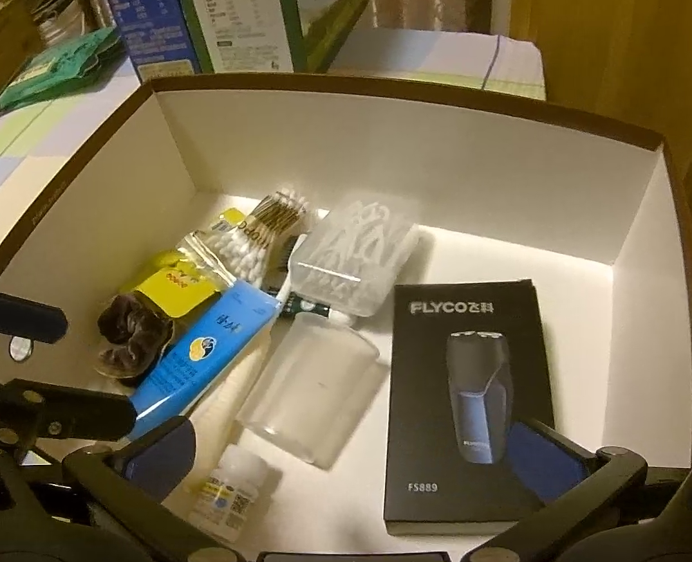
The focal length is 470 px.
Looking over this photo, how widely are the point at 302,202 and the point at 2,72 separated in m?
1.307

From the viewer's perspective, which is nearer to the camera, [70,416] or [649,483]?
[649,483]

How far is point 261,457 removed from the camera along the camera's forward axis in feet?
0.804

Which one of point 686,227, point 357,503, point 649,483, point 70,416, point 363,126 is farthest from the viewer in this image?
point 363,126

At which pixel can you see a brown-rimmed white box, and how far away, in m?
(644, 222), 0.236 m

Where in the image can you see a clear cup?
(309, 395)

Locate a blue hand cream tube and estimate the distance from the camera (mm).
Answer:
[200,363], 261 mm

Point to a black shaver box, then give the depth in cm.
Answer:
(470, 402), 21.1 cm

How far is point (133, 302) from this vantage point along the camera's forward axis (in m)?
0.284

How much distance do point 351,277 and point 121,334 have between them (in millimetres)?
154

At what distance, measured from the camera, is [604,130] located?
0.225 m

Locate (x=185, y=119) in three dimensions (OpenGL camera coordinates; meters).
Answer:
(-0.117, 0.119, -0.325)

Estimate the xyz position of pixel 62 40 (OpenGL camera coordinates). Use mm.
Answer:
(-935, 813, -1249)

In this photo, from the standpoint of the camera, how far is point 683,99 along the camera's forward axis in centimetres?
48.2

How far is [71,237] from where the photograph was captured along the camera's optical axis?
0.878 feet

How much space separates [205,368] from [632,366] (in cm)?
23.2

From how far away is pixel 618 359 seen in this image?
24.0 cm

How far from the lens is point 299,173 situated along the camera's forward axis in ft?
1.099

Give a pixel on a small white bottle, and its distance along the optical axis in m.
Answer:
[232,492], 0.223 m

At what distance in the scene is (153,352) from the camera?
0.271 metres

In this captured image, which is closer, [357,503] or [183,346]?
[357,503]
